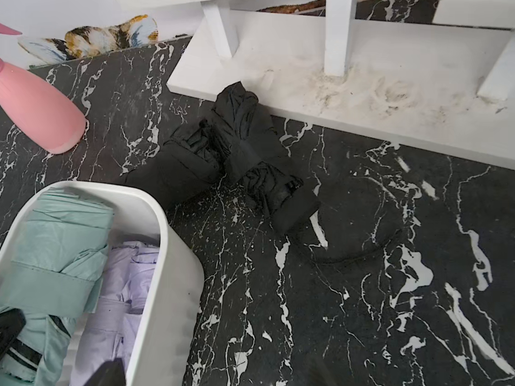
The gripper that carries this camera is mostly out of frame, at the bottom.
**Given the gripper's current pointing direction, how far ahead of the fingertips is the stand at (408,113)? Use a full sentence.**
Counting only the direction the gripper points, the stand at (408,113) is ahead of the jaw tips by 0.285 metres.

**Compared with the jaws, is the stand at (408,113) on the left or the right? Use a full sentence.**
For alignment with the stand at (408,113), the direction of travel is right.

